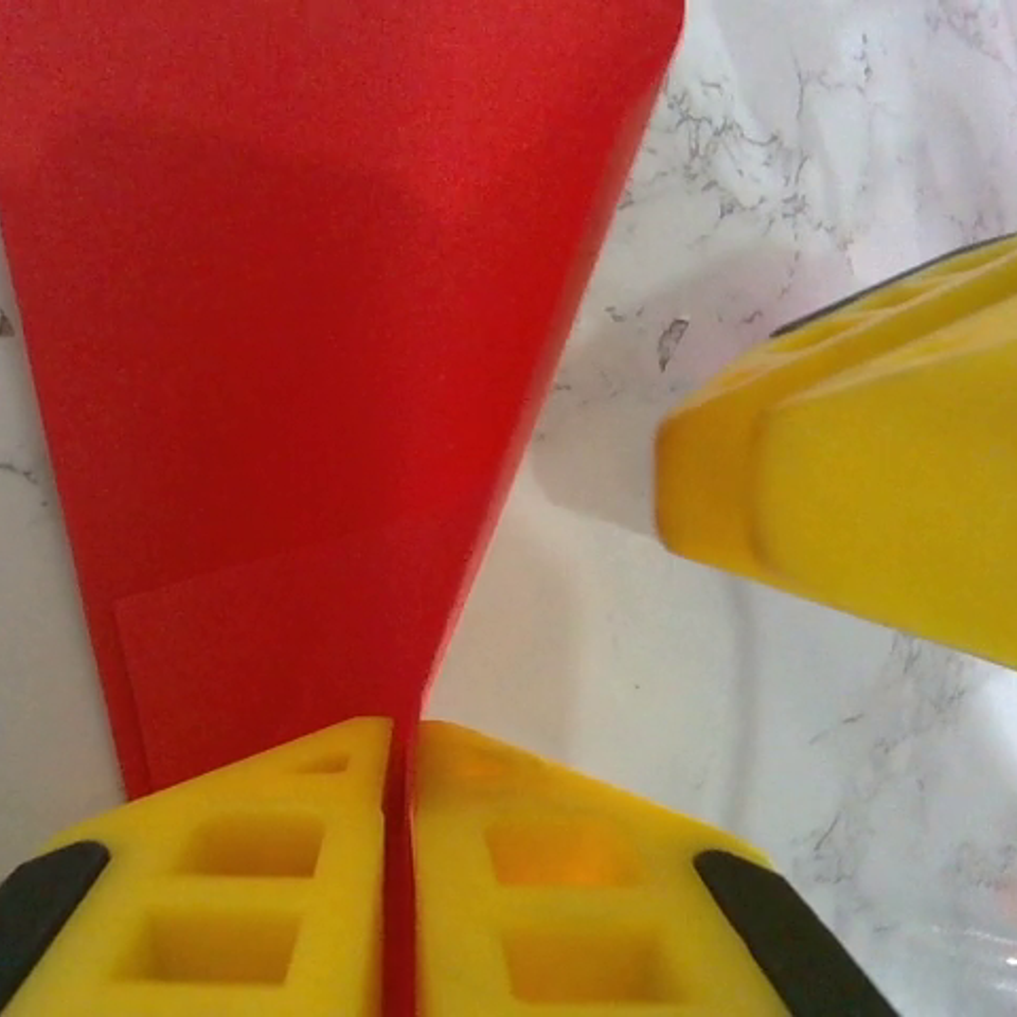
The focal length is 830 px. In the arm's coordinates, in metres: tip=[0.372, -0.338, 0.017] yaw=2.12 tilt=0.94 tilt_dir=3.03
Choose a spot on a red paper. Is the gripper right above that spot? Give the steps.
Red paper: at (314, 318)
Spot straight below the gripper: (368, 757)
Offset right in the picture ≈ -0.010 m
Offset up in the picture ≈ 0.052 m
Picture right, in the arm's axes = (cos(yaw), sin(yaw)) = (cos(2.12), sin(2.12)) = (-0.522, 0.853)
Picture up, in the arm's axes = (-sin(yaw), cos(yaw)) = (-0.853, -0.522)
Move = offset right × picture right + offset up × picture up = -0.010 × (-0.522, 0.853) + 0.052 × (-0.853, -0.522) = (-0.039, -0.036) m
Target = tip + move = (0.372, -0.338) + (-0.039, -0.036) = (0.333, -0.374) m
Distance to move = √((-0.039)² + (-0.036)²) = 0.053 m
Lined up (within 0.02 m)? 0.053 ≥ 0.02, so no
